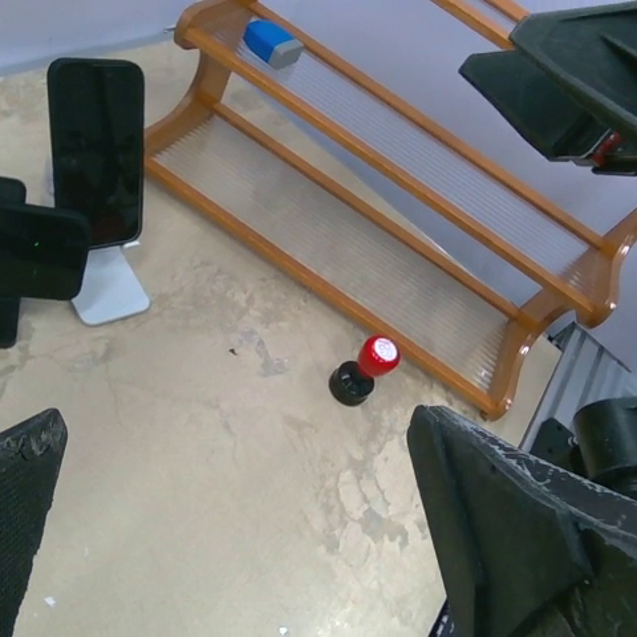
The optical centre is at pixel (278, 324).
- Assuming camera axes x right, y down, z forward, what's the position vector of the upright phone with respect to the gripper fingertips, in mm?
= (-135, -161, 298)
